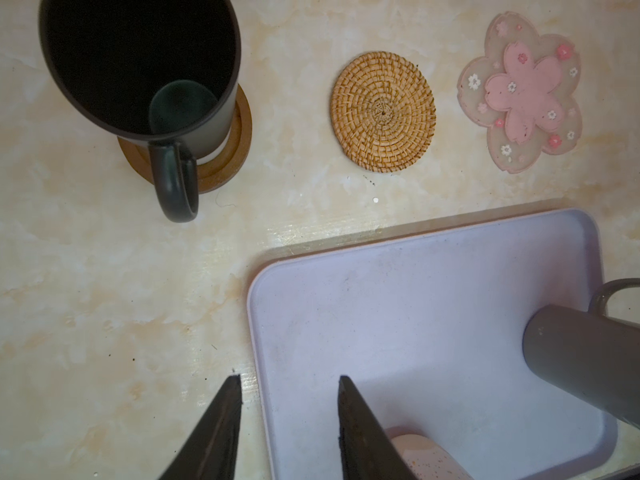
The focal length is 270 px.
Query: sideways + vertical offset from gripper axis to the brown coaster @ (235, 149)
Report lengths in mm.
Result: It's 43mm left and 45mm up in the gripper's frame.
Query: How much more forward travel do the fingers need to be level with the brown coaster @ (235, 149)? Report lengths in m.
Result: 0.18m.
